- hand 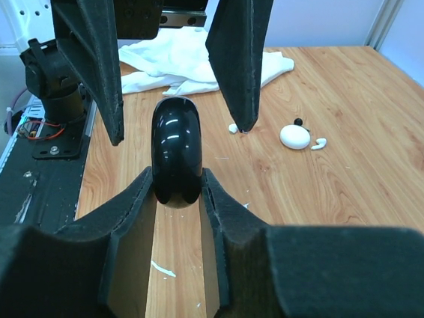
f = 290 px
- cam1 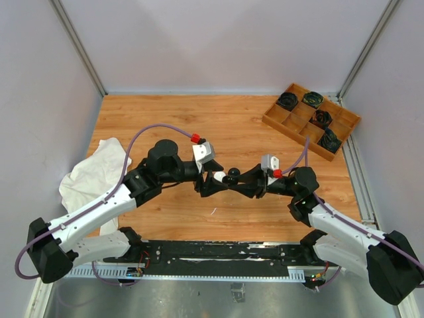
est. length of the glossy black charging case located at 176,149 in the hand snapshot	4 centimeters
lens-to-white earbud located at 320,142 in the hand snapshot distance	49 centimeters
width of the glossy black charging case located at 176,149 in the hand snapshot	2 centimeters
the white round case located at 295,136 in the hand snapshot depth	48 centimeters
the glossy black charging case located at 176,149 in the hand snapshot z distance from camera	11 centimeters
